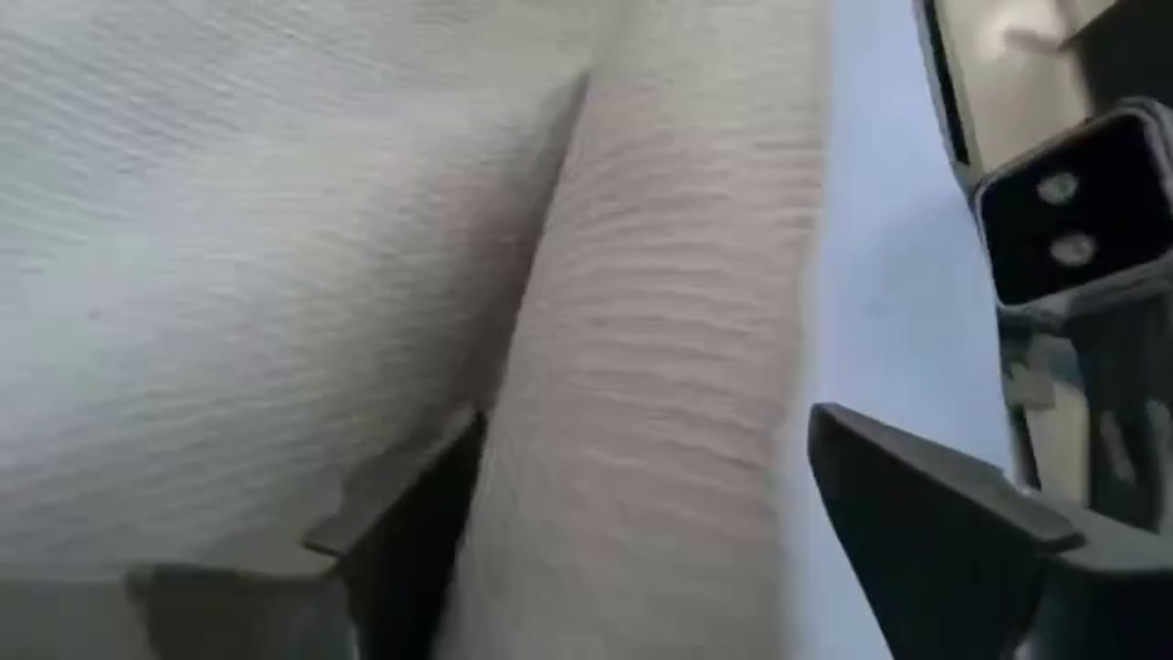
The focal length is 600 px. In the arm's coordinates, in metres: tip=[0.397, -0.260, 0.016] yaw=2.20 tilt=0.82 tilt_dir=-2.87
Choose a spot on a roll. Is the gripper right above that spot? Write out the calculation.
Roll: pixel (642, 367)
Going straight down, the gripper lands at: (646, 439)
Error right in the picture ≈ -0.008 m
Error up in the picture ≈ 0.007 m
Picture right, in the arm's axes = (cos(yaw), sin(yaw)) = (cos(2.20), sin(2.20)) = (-0.589, 0.808)
Picture up, in the arm's axes = (-sin(yaw), cos(yaw)) = (-0.808, -0.589)
Move = error right * picture right + error up * picture up = -0.008 * (-0.589, 0.808) + 0.007 * (-0.808, -0.589) = (-0.001, -0.011) m
Goal = tip + move = (0.397, -0.260) + (-0.001, -0.011) = (0.396, -0.271) m
Length of the move = sqrt((-0.001)^2 + (-0.011)^2) = 0.011 m
Lined up (within 0.02 m)? 0.011 < 0.02, so yes
